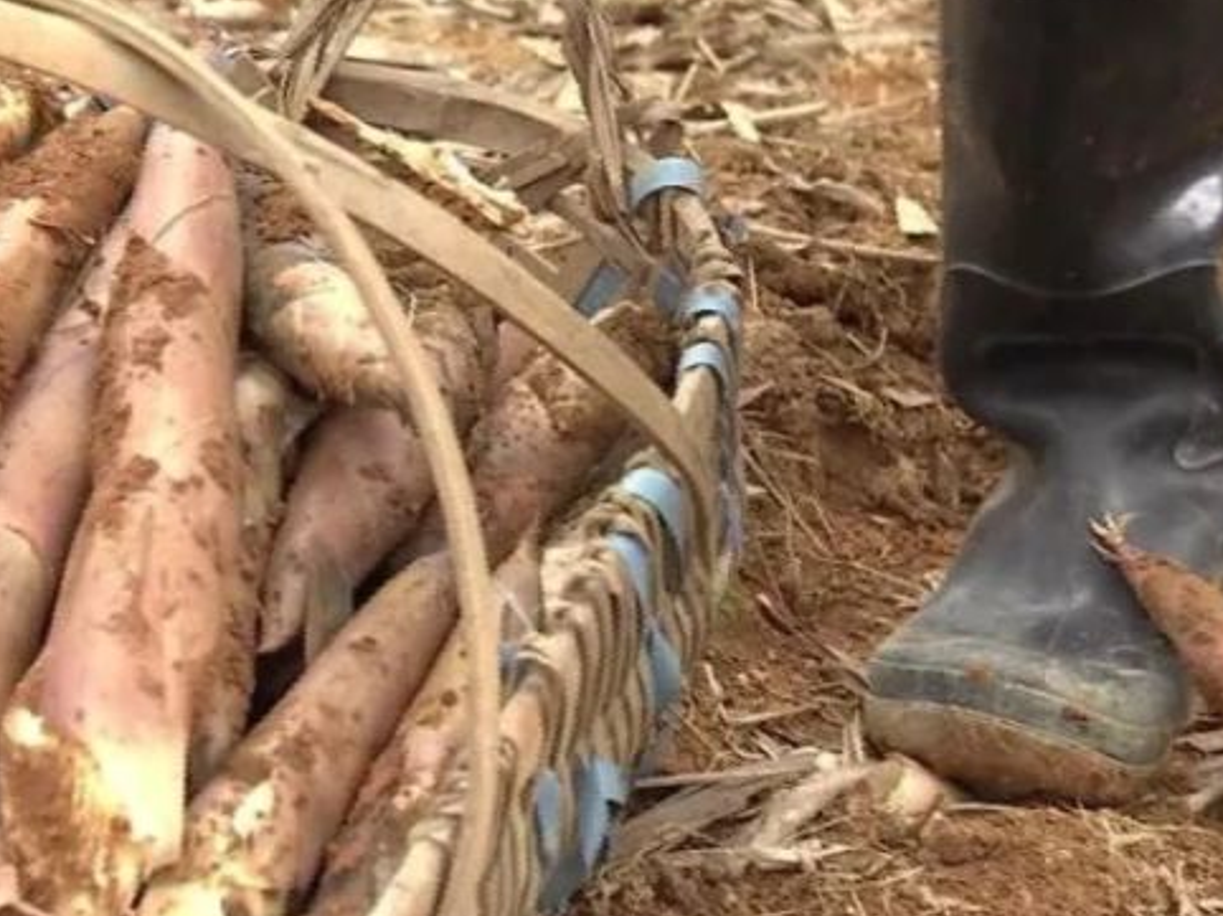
[INFO] the boot sole located at (1000, 754) → the black rubber boot located at (1087, 328) length: 0.18m.
[INFO] the black rubber boot located at (1087, 328) z-depth: 1.55m.
[INFO] the boot sole located at (1000, 754) depth (from camera): 1.47m.
